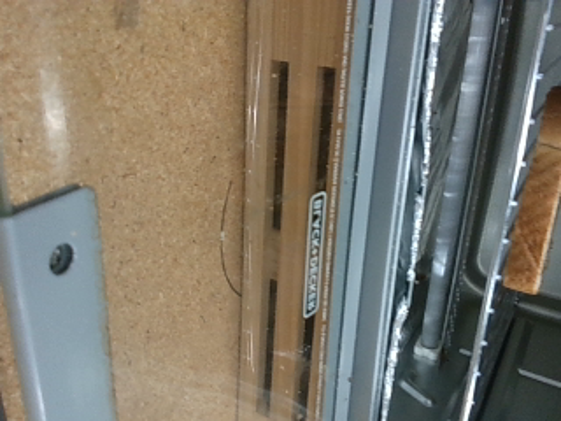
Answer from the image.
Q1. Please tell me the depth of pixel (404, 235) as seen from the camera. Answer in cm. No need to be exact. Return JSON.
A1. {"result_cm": 27}

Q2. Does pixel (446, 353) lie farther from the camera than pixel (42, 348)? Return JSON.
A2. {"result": true}

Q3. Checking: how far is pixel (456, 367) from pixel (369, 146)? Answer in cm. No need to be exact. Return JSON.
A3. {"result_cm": 22}

